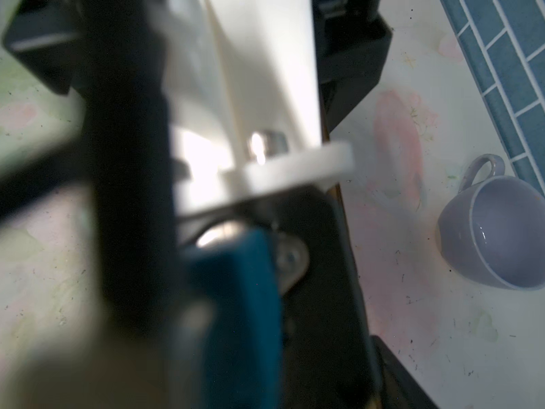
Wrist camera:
Prompt: Say the depth of point (x=418, y=49).
[a] 373 mm
[b] 757 mm
Response: [a] 373 mm

Prompt: Roughly how far is point (x=528, y=285) from point (x=477, y=102) in the actual scene?
[a] 490 mm
[b] 288 mm
[c] 169 mm
Response: [b] 288 mm

Prompt: For this image, determine the depth of point (x=470, y=303).
[a] 587 mm
[b] 279 mm
Response: [b] 279 mm

Prompt: Can you tell how far point (x=454, y=349) is from the camera?
[a] 264 mm
[b] 1215 mm
[c] 2607 mm
[d] 566 mm
Response: [a] 264 mm

Prompt: Give the depth of point (x=19, y=334) relative to the camera.
[a] 386 mm
[b] 234 mm
[c] 637 mm
Response: [b] 234 mm

Prompt: From the camera's point of view, which is nearer: point (x=477, y=102) or point (x=528, y=285)?
[a] point (x=477, y=102)
[b] point (x=528, y=285)
Response: [b] point (x=528, y=285)

Prompt: Where along the depth axis is point (x=407, y=349), counting from the camera?
[a] 583 mm
[b] 172 mm
[c] 388 mm
[d] 259 mm
Response: [d] 259 mm

